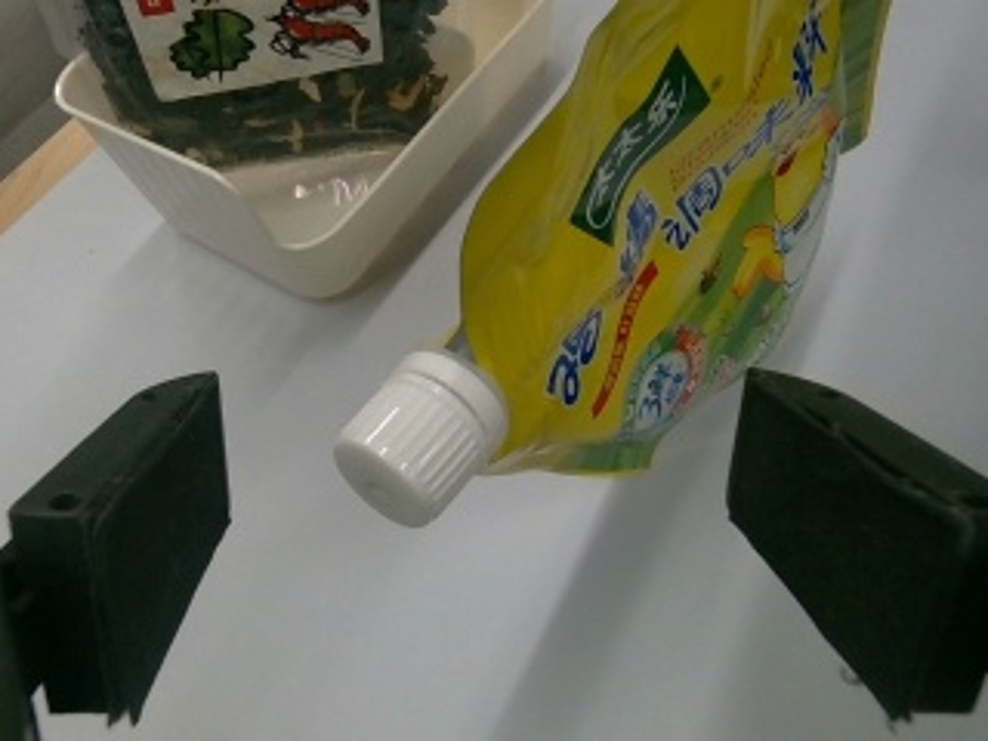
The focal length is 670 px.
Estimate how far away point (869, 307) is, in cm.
28.0
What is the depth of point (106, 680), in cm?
6.7
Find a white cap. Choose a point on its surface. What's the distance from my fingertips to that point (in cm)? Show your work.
Where the fingertips would meet: pixel (465, 415), depth ≈ 11.4 cm
White cap: pixel (421, 436), depth ≈ 9.9 cm
Ahead = object depth − fingertip depth = 9.9 − 11.4 = -1.5 cm
Right of the fingertips ≈ -0.8 cm
Down from the fingertips ≈ 0.2 cm
Distance = √(ahead² + right² + down²) = √((-1.5)² + (-0.8)² + 0.2²) = 1.7 cm
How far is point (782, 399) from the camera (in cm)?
8.4
